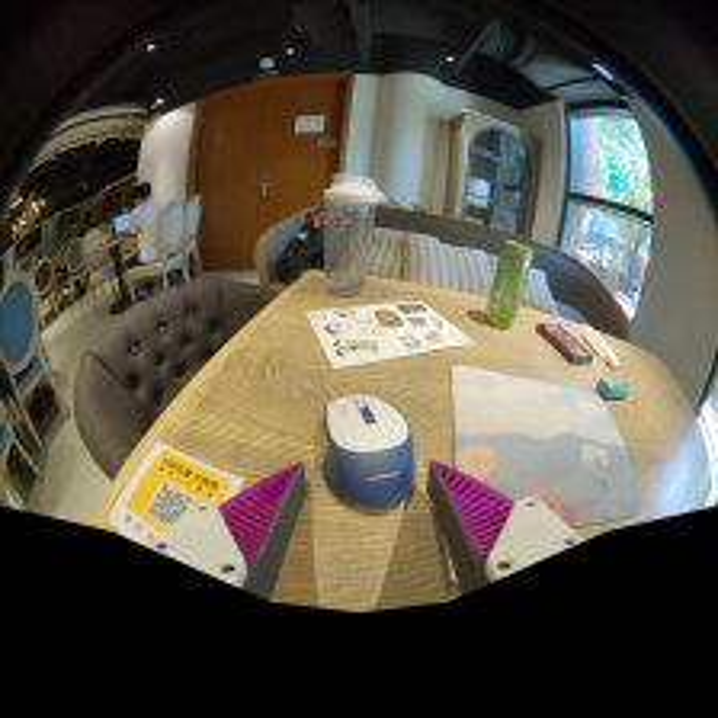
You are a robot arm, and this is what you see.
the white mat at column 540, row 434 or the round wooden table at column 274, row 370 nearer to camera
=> The white mat
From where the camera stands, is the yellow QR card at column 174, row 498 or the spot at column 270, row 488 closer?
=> The spot at column 270, row 488
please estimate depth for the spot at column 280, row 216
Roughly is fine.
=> 2.76m
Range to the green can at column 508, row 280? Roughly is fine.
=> 0.42m
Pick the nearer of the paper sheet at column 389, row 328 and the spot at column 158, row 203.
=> The paper sheet at column 389, row 328
